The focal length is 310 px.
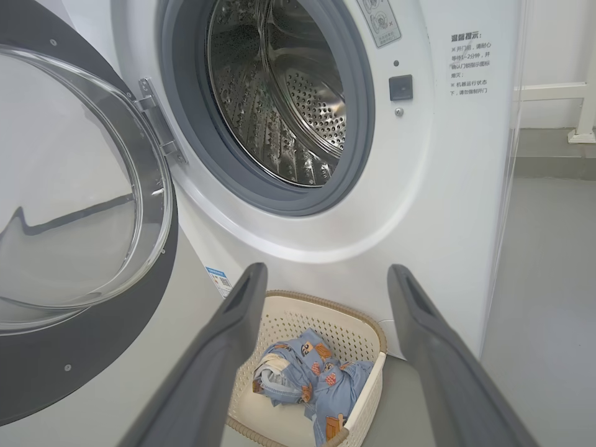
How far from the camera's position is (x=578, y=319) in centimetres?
50.8

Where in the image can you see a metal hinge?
[160,124]

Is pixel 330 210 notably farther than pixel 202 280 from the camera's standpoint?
No

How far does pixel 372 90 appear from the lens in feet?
1.048

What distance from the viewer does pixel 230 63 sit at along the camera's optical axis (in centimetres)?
67.6

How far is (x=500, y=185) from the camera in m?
0.278

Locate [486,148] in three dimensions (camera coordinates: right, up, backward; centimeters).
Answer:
(16.9, 6.8, -26.7)

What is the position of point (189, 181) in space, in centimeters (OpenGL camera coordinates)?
(-20.3, 7.7, -59.1)

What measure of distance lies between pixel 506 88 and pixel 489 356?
46.4cm

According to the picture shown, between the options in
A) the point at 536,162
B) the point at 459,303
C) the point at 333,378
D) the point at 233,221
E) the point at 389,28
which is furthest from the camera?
the point at 536,162

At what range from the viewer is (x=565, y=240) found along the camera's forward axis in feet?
2.227

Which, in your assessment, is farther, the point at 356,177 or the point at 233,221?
the point at 233,221

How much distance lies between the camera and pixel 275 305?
23.45 inches

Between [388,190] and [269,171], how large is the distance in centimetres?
28.2

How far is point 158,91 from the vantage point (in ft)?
1.656

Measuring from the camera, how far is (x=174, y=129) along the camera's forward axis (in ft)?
1.759

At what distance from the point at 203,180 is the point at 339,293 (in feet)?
1.041

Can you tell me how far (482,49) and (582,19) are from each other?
3.286ft
